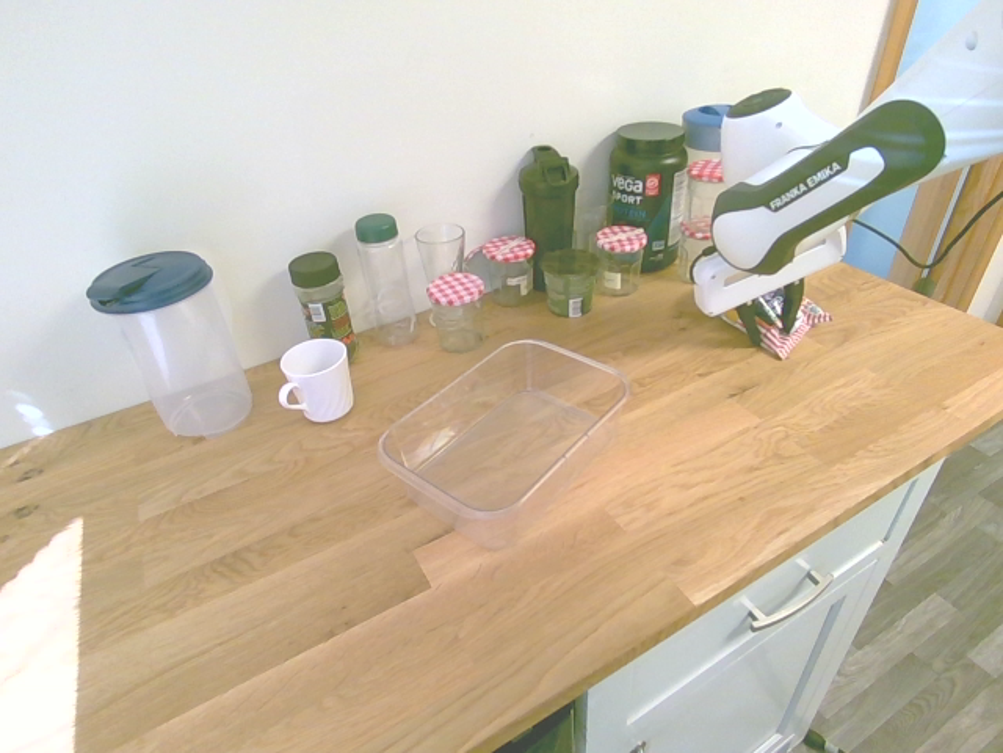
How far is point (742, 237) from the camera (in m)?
0.604
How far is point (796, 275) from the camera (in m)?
0.799
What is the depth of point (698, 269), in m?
0.776
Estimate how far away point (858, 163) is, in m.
0.476
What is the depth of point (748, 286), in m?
0.792
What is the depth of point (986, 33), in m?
0.396
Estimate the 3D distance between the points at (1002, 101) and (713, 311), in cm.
41.8
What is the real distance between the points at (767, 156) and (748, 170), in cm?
2.4
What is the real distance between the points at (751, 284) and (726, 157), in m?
0.177
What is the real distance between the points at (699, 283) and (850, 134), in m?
0.321
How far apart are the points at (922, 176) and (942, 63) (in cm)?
7.5
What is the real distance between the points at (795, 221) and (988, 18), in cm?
18.7
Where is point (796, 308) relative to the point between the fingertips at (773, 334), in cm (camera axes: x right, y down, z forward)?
1.6, -3.4, -3.7
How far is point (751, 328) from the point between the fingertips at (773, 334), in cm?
5.6
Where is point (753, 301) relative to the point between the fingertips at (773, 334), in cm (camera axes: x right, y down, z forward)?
-5.4, -3.9, -6.2
